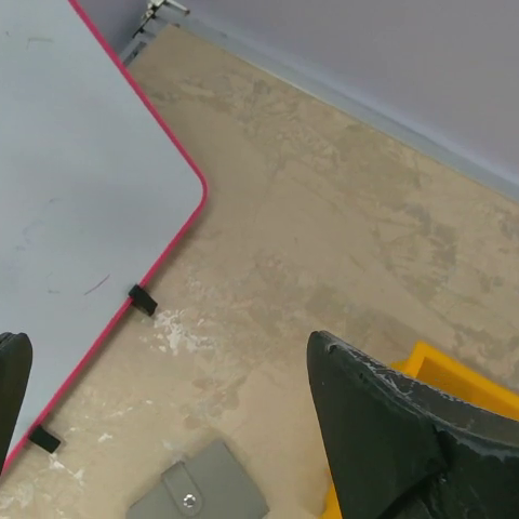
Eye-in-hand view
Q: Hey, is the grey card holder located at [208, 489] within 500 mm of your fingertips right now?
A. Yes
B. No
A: A.
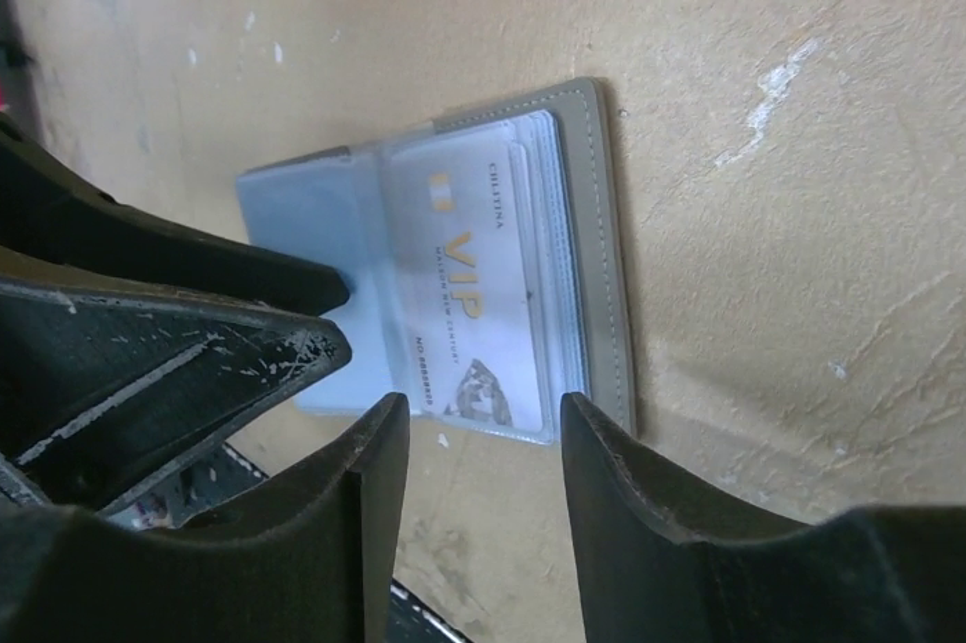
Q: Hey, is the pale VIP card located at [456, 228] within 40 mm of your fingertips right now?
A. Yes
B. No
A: B.
